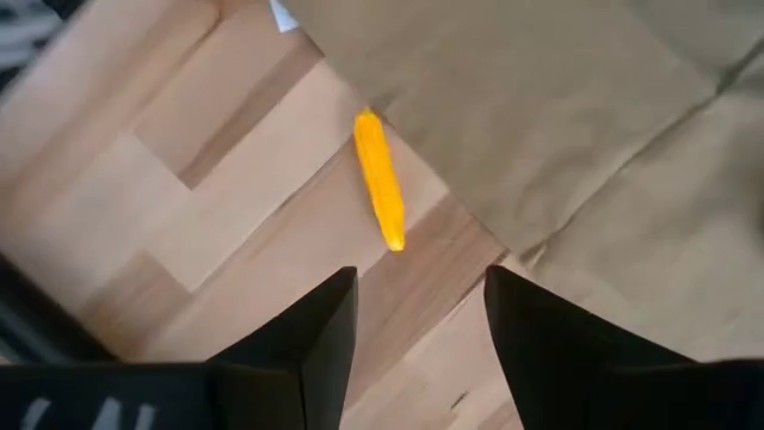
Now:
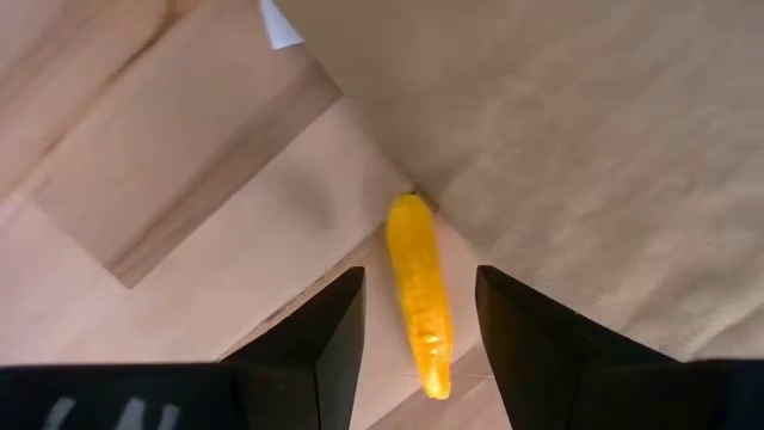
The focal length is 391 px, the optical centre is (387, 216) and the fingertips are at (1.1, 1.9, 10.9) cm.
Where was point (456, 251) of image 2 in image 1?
[400, 146]
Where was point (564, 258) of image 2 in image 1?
[472, 152]
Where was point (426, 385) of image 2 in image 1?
[388, 241]
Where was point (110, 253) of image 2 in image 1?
[181, 167]
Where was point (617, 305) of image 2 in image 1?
[513, 180]
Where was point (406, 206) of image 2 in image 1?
[363, 115]
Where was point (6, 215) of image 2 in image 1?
[117, 148]
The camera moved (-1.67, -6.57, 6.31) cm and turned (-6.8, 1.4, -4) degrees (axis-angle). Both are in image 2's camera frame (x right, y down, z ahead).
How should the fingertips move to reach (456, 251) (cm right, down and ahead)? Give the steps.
In image 1: (400, 146)
Lens distortion: small
Without the rotation = (400, 146) rotated by (6.8, -1.4, 4) degrees = (397, 98)
Parallax in y = 98 - 251 = -153 px
Pixels from centre = 98 - 216 = -118 px
Depth = (focal length * move down - pixels from centre * move ahead) / parallax = (391 * (-6.57) - (-118) * 6.31) / (-153) = (-2568.87 - (-744.58)) / (-153) = -1824.29 / (-153) = 11.9 cm
Right of the camera = (x - centre x) * depth / focal length = (456 - 387) * 11.9 / 391 = 2.1 cm
Down from the camera = (y - centre y) * depth / focal length = (251 - 216) * 11.9 / 391 = 1.1 cm
Offset = (right, down, depth) - fingertips = (2.1, 1.1, 11.9) - (1.1, 1.9, 10.9) = (1.0, -0.8, 1.0) cm
Between the fingers? maybe
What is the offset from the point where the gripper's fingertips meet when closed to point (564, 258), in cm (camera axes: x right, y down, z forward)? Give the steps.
In image 1: (472, 152)
Lens distortion: small
Without the rotation = (472, 152) rotated by (6.8, -1.4, 4) degrees = (470, 110)
Parallax in y = 110 - 258 = -148 px
Pixels from centre = 110 - 216 = -106 px
Depth = (focal length * move down - pixels from centre * move ahead) / parallax = (391 * (-6.57) - (-106) * 6.31) / (-148) = (-2568.87 - (-668.86)) / (-148) = -1900.01 / (-148) = 12.8 cm
Right of the camera = (x - centre x) * depth / focal length = (564 - 387) * 12.8 / 391 = 5.8 cm
Down from the camera = (y - centre y) * depth / focal length = (258 - 216) * 12.8 / 391 = 1.4 cm
Offset = (right, down, depth) - fingertips = (5.8, 1.4, 12.8) - (1.1, 1.9, 10.9) = (4.7, -0.5, 1.9) cm
Between the fingers? no
